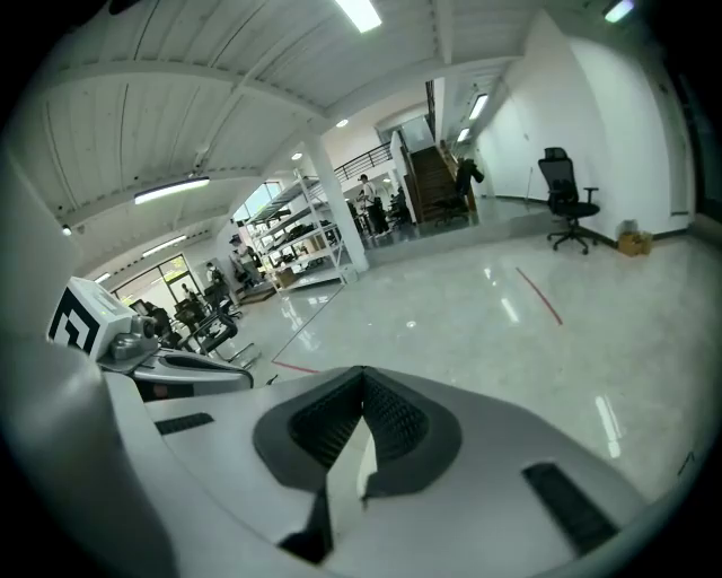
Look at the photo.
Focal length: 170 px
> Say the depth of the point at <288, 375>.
1.28 m
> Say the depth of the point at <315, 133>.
2.28 m
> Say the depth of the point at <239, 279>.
5.61 m
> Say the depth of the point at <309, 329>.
1.90 m
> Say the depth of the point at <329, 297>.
2.57 m
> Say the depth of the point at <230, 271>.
5.38 m
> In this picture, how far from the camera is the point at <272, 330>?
2.23 m
